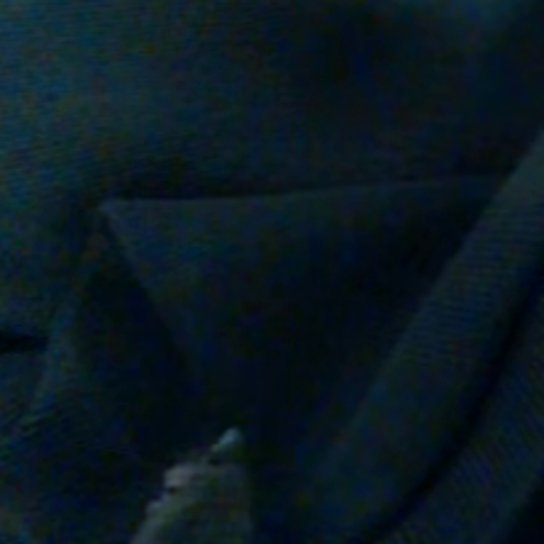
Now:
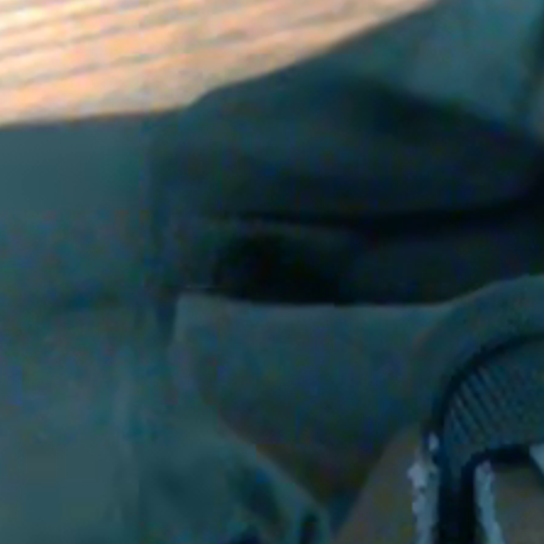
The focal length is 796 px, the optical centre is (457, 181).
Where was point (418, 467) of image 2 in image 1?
on the gripper
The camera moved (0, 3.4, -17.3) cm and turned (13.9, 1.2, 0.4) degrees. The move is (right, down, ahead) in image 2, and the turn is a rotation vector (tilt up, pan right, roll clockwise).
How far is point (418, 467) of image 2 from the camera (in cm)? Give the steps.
In image 1: it moves with the camera, so can't triangulate
Depth ~ 8.0 cm
